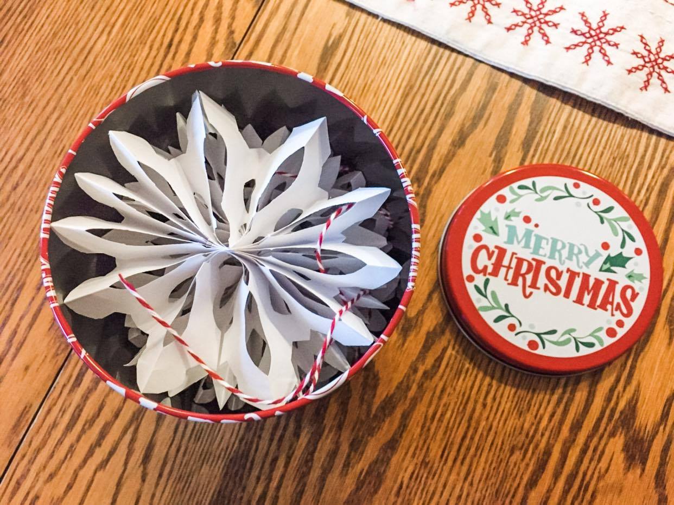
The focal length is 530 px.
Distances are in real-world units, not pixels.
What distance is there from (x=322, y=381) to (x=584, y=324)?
7.2 inches

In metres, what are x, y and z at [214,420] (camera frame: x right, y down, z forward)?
(-0.05, 0.07, 0.21)

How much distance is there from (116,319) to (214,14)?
228 millimetres

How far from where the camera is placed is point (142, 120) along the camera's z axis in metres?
0.24

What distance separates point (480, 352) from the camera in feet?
1.10

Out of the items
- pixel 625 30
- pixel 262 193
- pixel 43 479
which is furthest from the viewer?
pixel 625 30

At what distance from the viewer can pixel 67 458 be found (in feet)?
1.04

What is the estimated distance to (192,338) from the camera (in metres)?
0.23

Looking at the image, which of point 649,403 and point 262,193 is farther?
point 649,403

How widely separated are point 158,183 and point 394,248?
119 mm

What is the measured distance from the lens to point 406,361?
33 centimetres

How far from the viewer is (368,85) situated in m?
0.36

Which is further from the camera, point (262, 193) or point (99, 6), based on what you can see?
point (99, 6)

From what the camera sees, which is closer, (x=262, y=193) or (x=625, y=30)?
(x=262, y=193)

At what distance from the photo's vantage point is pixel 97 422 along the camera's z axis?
0.32 metres

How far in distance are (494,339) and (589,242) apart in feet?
0.30

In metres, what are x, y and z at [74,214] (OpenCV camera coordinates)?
(-0.12, -0.02, 0.24)

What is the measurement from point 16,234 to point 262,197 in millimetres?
186

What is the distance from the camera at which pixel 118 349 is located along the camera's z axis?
245 millimetres

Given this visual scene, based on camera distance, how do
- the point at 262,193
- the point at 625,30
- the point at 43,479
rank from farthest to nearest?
1. the point at 625,30
2. the point at 43,479
3. the point at 262,193

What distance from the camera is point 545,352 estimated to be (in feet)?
1.08

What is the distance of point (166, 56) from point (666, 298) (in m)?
0.37

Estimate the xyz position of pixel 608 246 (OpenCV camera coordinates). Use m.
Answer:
(0.18, 0.00, 0.34)
